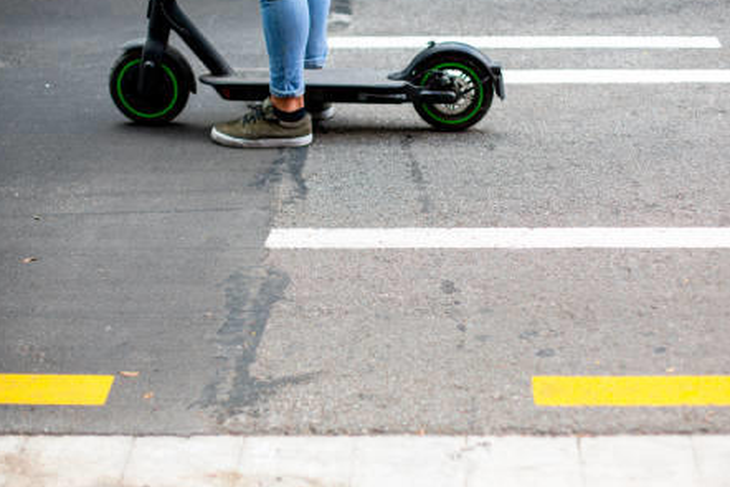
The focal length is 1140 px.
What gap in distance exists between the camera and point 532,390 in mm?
3801

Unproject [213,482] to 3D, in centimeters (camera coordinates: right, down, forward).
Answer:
(-46, 73, 348)

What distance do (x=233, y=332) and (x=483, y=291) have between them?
971 mm

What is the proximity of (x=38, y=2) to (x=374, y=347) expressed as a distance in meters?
5.14

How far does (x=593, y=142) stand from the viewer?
5.70m

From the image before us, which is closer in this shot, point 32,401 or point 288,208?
point 32,401

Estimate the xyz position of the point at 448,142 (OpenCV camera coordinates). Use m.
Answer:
(0.43, -0.52, 5.79)

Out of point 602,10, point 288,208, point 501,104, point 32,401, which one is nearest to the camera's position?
point 32,401

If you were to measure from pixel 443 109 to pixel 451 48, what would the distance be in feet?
1.15

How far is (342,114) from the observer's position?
6272 millimetres

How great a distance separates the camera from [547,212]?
500cm

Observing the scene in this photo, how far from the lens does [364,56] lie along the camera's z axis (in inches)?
276

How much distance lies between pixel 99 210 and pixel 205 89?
1572 mm

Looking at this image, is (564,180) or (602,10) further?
(602,10)

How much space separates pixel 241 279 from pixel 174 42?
3.27m

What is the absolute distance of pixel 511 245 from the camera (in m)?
4.73

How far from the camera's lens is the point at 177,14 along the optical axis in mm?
5857

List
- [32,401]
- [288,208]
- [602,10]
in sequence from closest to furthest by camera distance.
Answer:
[32,401], [288,208], [602,10]

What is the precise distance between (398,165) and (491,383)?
76.3 inches

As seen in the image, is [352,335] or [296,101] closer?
[352,335]

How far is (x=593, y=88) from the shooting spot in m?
6.41

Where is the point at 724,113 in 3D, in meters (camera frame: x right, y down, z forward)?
(1.92, -0.70, 5.98)

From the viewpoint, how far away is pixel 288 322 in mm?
4258
